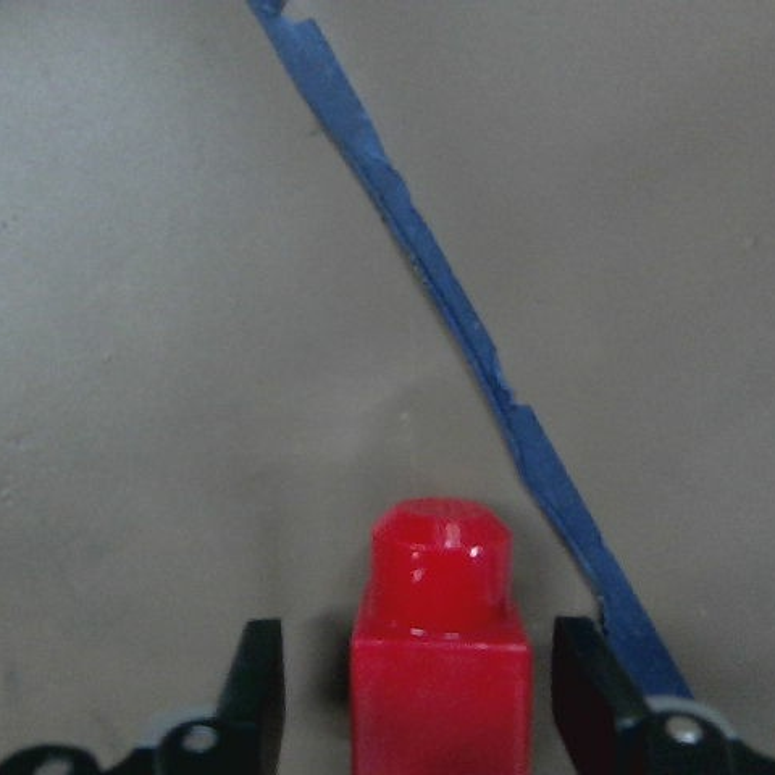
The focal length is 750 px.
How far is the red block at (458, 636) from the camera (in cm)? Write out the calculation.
Actual span ≈ 3.0 cm
Opposite edges: (352, 636), (525, 636)
Span in pixels = 525 - 352 = 173 px
Depth = focal length × actual span / span in pixels = 750 × 3.0 / 173 = 13.0 cm
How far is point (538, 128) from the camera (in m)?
0.150
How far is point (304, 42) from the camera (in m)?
0.152
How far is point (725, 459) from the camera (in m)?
0.154
